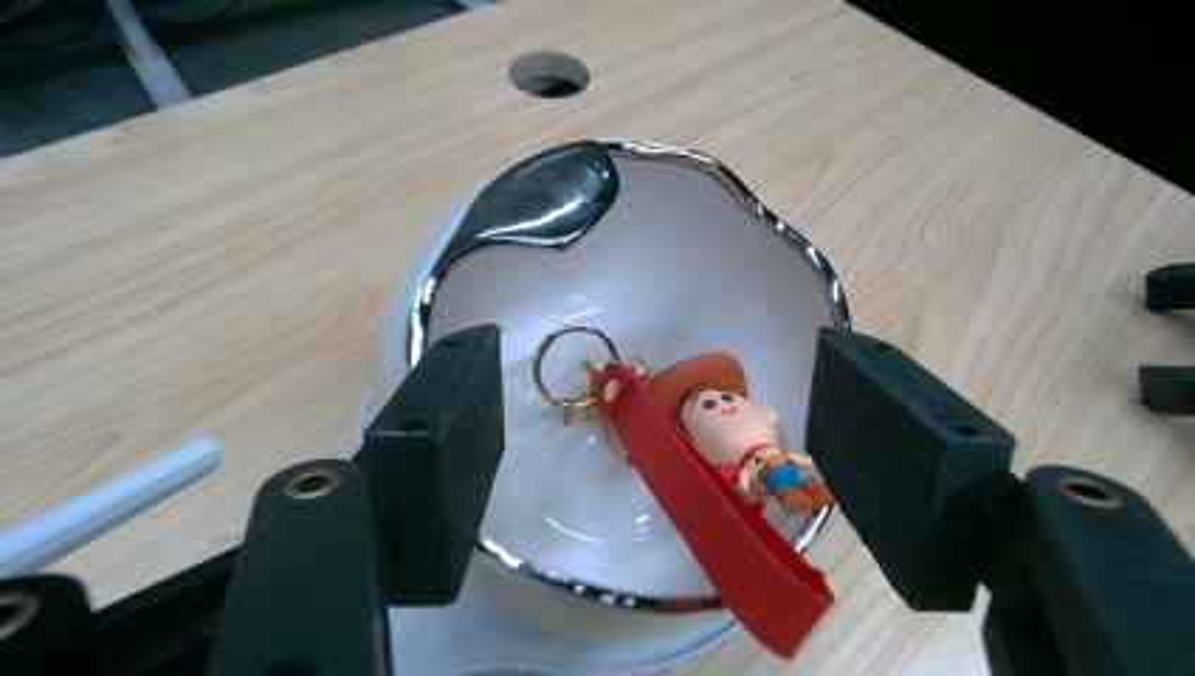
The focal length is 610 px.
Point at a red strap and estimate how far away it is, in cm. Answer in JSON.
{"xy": [770, 584], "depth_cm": 12.7}
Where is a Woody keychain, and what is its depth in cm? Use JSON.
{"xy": [711, 471], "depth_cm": 15.3}
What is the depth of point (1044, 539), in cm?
6.1
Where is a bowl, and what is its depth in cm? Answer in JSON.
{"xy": [613, 238], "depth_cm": 20.1}
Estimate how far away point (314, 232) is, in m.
0.283
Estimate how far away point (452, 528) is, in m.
0.076
